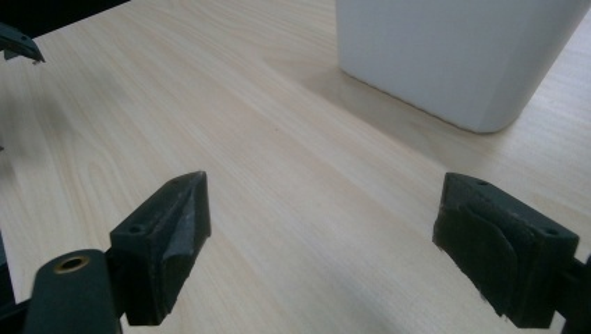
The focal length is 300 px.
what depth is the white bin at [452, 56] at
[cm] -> 17.7
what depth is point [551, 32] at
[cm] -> 14.6
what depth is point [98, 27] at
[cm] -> 38.2
